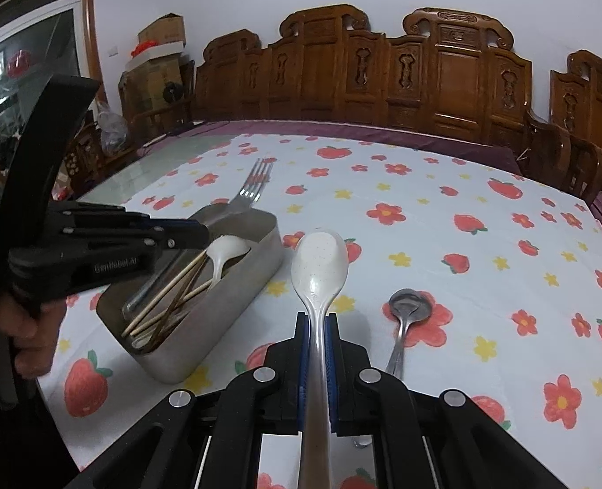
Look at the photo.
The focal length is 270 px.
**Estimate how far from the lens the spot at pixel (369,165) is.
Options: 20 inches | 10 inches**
20 inches

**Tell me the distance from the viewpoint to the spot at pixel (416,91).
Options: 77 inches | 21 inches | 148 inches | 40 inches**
40 inches

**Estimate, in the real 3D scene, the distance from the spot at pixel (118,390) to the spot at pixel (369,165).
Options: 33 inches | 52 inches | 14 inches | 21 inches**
21 inches

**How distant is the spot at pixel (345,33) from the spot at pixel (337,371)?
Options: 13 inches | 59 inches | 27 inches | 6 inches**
59 inches

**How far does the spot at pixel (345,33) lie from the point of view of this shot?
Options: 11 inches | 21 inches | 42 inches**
42 inches

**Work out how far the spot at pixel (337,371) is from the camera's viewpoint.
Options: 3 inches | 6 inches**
3 inches

